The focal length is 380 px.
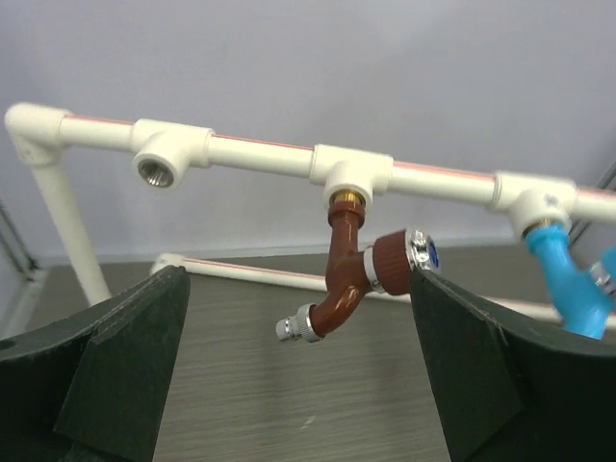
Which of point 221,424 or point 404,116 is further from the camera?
point 404,116

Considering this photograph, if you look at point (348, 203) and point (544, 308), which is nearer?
point (348, 203)

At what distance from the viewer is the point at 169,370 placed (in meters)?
0.128

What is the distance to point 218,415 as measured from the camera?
1.717 feet

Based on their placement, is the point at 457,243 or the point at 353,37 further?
the point at 457,243

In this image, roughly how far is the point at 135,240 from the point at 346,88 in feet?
1.561

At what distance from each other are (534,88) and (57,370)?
2.535 ft

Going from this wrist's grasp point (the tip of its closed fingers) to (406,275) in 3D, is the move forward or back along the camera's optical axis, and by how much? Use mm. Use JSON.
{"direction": "forward", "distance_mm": 59}

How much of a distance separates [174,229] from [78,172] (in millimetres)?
186

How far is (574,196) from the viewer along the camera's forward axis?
0.287 metres

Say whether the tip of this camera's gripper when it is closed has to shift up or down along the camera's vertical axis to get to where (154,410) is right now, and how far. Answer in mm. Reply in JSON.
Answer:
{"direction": "down", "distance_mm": 36}

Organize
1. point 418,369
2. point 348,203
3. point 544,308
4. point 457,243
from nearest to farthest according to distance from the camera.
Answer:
point 348,203
point 418,369
point 544,308
point 457,243

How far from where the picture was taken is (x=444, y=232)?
2.792 ft

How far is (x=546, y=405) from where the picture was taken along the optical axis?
68 millimetres

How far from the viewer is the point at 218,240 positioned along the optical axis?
2.477ft

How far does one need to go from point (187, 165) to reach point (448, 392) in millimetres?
252

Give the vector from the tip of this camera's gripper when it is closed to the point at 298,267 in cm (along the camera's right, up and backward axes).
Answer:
(-1.7, -4.9, -60.3)

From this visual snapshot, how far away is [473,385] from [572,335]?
0.087 feet

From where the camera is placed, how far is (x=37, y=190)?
61.5 centimetres

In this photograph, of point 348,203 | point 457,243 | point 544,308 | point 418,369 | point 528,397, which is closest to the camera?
point 528,397

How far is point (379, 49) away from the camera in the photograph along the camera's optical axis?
55.9 cm

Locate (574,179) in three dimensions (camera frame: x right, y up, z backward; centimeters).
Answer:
(57.4, 11.6, -80.9)

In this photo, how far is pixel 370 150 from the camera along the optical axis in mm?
675

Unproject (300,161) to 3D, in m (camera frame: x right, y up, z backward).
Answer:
(-0.007, 0.057, -0.301)

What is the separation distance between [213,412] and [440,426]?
0.325 m

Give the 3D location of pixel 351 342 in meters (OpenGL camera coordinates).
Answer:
(0.072, -0.183, -0.633)

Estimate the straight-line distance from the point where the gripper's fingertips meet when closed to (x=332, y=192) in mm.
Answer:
145
